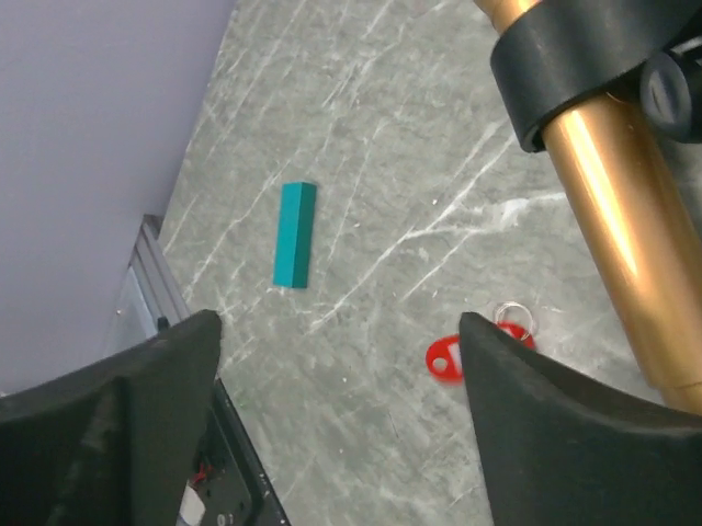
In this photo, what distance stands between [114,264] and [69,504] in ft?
2.001

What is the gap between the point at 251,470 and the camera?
372 millimetres

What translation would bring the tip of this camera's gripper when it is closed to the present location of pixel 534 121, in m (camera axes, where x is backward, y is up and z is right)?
(-0.024, 0.070, 0.071)

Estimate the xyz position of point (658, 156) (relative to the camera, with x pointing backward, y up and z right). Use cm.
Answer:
(-15.7, 3.6, 10.3)

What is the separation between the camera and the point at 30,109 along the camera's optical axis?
0.471 m

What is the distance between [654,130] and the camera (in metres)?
0.178

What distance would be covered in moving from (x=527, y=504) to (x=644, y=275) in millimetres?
99

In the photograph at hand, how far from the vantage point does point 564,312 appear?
7.96 inches

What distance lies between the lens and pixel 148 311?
565 mm

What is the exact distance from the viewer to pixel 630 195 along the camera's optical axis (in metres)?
0.155

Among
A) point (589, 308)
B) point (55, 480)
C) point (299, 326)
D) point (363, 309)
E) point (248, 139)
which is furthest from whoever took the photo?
point (248, 139)

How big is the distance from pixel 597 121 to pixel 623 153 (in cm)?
1.4

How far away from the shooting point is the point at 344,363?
30.4cm

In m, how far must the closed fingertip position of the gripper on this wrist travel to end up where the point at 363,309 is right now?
0.147

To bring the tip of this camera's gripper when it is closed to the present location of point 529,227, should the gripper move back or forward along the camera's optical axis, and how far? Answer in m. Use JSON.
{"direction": "forward", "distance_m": 0.068}

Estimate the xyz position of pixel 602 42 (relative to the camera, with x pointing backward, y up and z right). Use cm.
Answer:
(-14.8, 7.0, 8.0)

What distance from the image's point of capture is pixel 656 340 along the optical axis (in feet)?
0.495

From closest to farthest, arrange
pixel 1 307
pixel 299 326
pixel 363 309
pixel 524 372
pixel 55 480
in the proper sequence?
pixel 55 480
pixel 524 372
pixel 363 309
pixel 299 326
pixel 1 307

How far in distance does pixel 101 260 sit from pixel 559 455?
63.8 centimetres

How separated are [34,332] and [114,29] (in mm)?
393

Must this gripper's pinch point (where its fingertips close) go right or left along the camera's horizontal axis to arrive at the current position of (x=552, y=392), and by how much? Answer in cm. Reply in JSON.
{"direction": "right", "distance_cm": 3.9}

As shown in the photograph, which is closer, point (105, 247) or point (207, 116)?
point (207, 116)

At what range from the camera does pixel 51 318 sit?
61.4 centimetres

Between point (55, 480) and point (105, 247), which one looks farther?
point (105, 247)

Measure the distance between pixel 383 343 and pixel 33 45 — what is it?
17.17 inches

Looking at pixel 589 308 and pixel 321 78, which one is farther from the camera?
pixel 321 78

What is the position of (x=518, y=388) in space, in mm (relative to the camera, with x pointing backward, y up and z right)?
(-91, -24, 32)
